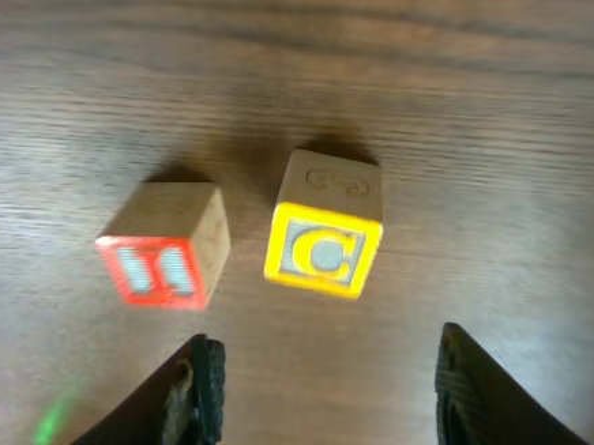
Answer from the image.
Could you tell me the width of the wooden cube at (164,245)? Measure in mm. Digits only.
43

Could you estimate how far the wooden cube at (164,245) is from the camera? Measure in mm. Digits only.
131

